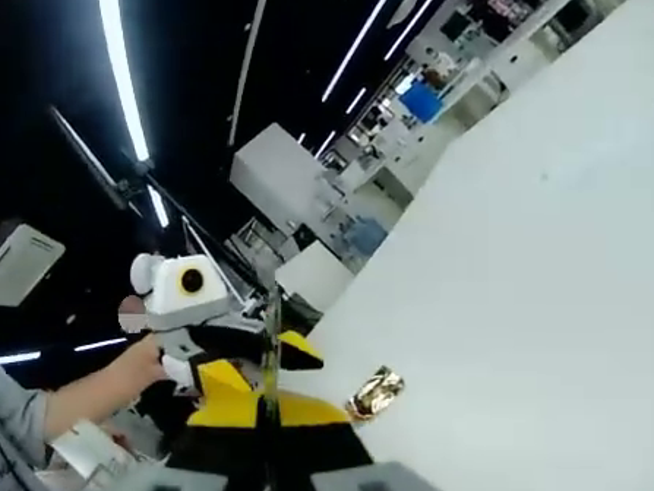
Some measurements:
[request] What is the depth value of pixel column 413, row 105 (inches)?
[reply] 97 in or so.
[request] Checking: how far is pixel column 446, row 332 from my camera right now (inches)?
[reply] Its depth is about 11 in.
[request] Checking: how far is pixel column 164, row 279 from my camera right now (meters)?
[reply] I'd estimate 0.25 m.
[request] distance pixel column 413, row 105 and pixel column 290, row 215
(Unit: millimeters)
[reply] approx 2521 mm
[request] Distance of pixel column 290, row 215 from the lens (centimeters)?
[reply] It's 446 cm away.
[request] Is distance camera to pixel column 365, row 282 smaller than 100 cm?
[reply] yes
